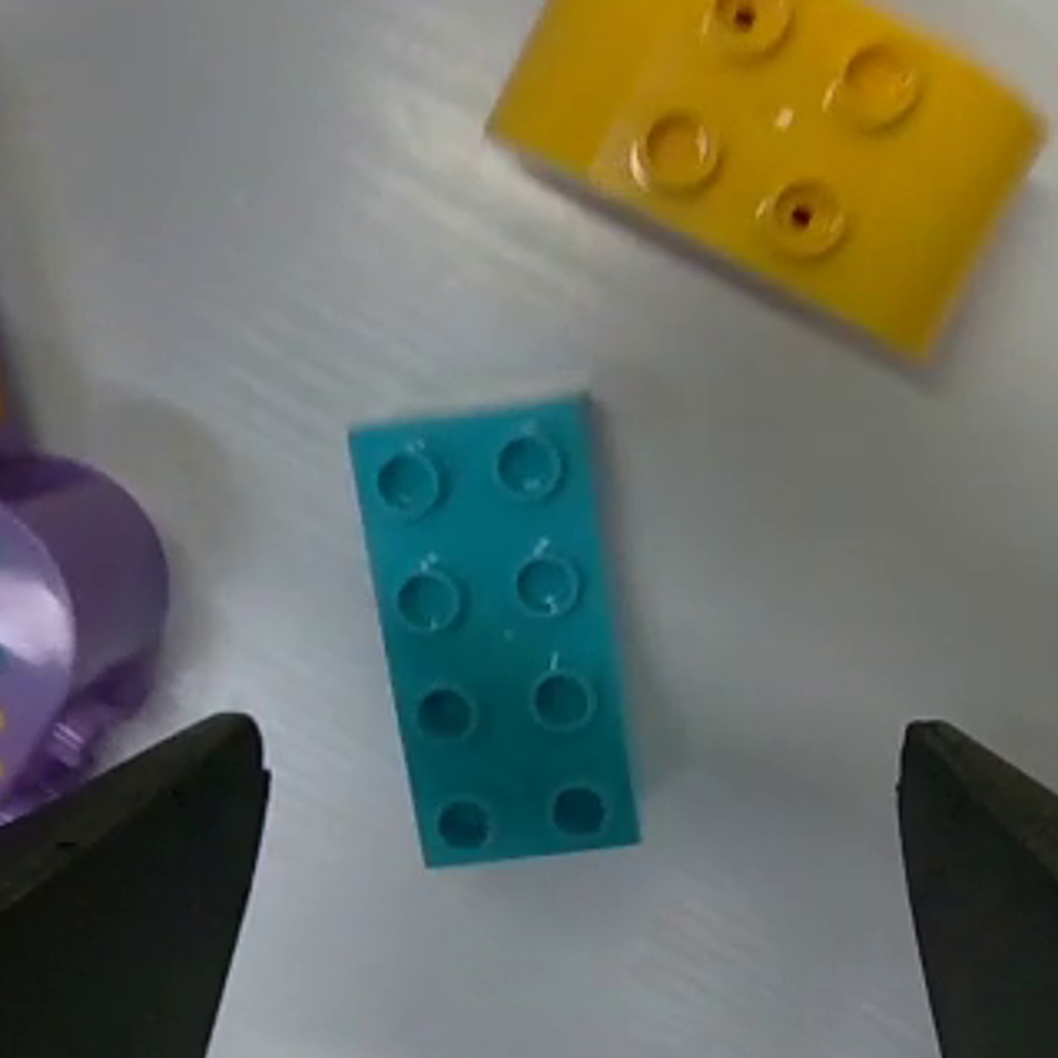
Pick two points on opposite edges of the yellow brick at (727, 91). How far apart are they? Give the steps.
Physical span ≈ 5.8 cm
Opposite edges: (551, 0), (990, 228)
Apparent span = √((990 − 551)² + (228 − 0)²) = 495 px
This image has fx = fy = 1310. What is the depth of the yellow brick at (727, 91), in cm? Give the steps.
Depth = focal length × physical span ÷ apparent span = 1310 × 5.8 ÷ 495 = 15.3 cm
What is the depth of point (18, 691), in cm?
16.8
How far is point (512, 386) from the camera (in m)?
0.19
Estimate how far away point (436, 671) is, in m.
0.18
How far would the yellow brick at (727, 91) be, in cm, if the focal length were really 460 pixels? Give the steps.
Depth = focal length × physical span ÷ apparent span = 460 × 5.8 ÷ 495 = 5.4 cm
